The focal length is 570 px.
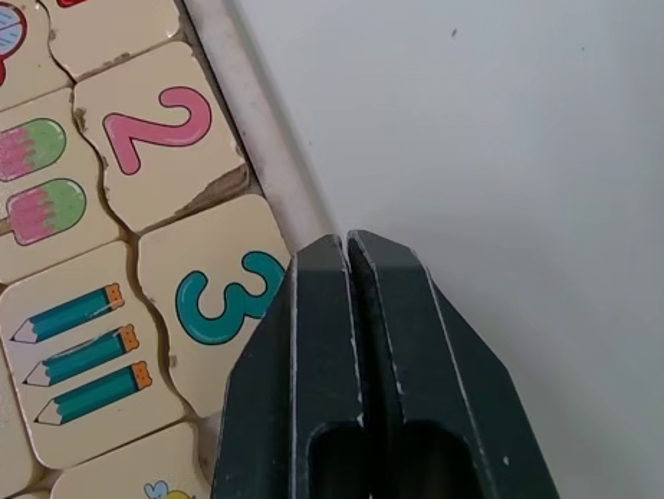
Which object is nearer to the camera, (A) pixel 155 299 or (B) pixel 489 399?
(B) pixel 489 399

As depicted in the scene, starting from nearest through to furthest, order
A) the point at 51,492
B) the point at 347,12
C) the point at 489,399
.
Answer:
the point at 489,399, the point at 51,492, the point at 347,12

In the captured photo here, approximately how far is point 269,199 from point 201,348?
31 millimetres

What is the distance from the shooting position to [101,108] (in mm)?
109

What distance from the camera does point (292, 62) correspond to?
4.57 inches

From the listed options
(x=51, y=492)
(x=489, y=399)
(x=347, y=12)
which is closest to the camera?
(x=489, y=399)

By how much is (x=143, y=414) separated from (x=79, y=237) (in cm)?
3.6

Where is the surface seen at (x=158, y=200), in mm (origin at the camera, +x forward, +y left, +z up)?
(106, 34, 10)

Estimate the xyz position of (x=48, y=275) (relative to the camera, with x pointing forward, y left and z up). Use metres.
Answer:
(0.103, 0.055, -0.005)

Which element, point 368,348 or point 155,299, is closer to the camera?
point 368,348

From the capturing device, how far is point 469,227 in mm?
111

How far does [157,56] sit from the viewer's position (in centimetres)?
11.2

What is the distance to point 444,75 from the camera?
4.62 inches

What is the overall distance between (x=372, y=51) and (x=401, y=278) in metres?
0.058

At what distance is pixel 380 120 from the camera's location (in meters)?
0.115

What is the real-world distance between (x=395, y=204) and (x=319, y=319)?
4.5 cm

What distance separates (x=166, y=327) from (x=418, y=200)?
5.4 cm

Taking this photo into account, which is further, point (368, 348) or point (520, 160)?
point (520, 160)

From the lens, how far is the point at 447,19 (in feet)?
0.394

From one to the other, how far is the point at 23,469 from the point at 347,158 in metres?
0.083

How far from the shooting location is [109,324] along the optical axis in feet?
0.333

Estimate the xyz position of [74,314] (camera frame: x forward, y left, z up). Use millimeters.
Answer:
(101, 49, -12)

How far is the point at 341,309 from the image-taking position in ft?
0.243
